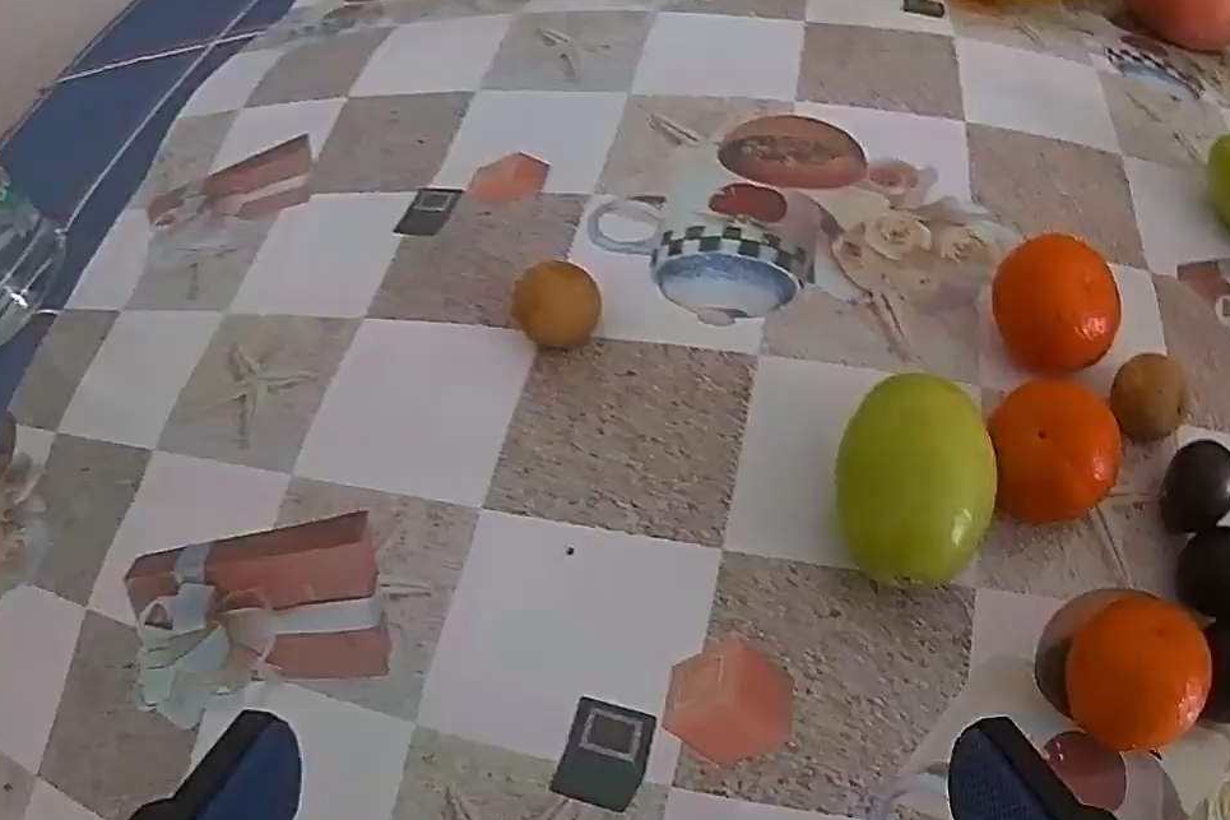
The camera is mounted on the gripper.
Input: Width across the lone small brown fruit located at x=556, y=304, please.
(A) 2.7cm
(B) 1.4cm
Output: A
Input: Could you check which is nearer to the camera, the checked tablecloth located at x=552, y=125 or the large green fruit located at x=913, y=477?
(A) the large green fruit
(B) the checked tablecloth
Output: A
